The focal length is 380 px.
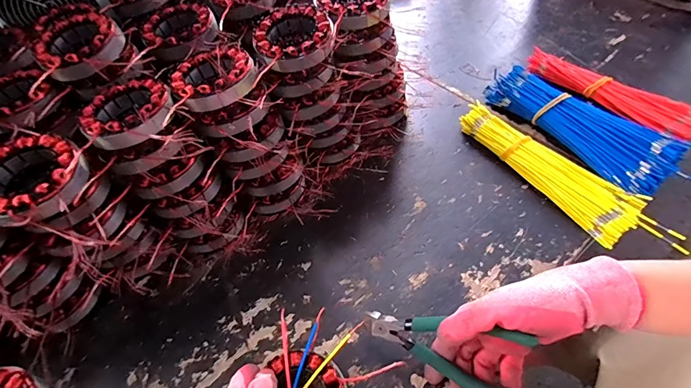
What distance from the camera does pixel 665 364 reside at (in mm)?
396

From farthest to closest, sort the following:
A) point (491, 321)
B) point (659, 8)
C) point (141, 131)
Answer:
point (659, 8)
point (141, 131)
point (491, 321)

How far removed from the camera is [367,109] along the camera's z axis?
0.523 m

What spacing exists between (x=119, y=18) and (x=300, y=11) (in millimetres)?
297

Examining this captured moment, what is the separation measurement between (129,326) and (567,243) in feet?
1.628

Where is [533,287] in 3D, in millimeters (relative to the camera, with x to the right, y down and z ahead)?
(143, 71, 288)

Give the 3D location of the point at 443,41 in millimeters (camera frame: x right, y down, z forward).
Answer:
(177, -276, 682)

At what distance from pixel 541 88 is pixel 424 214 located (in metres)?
0.256

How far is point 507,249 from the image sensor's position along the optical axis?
1.393ft

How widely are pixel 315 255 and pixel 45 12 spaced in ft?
1.651

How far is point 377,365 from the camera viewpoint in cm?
36.6

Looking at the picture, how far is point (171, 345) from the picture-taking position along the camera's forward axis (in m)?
0.401

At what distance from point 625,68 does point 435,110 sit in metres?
0.314

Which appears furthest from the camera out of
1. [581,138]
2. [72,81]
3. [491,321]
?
[581,138]

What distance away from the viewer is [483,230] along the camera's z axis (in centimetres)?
44.4

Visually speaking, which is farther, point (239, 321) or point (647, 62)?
point (647, 62)

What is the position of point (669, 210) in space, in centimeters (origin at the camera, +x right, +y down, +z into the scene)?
(89.1, 4.5, 104.8)

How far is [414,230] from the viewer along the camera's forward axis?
0.456 meters

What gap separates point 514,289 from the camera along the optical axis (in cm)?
28.8

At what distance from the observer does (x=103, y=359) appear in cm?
40.3

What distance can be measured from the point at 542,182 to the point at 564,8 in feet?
1.457

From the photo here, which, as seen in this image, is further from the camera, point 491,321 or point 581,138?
point 581,138
